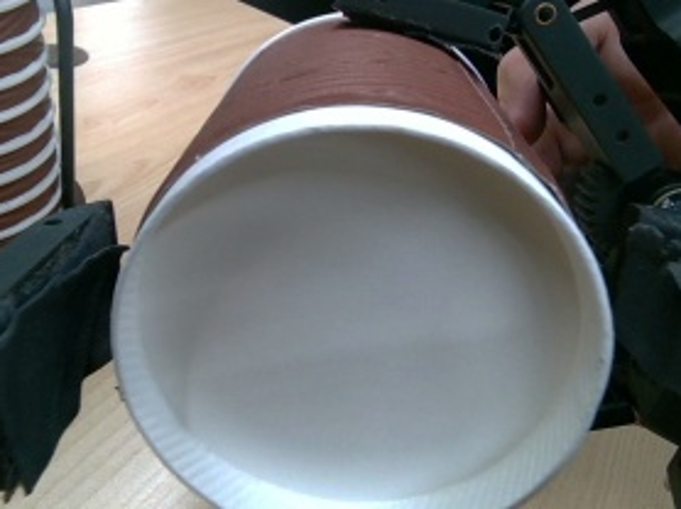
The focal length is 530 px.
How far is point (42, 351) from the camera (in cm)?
7.2
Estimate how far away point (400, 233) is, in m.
0.064
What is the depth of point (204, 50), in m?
0.494
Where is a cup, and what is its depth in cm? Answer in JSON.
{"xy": [280, 248], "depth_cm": 6.6}
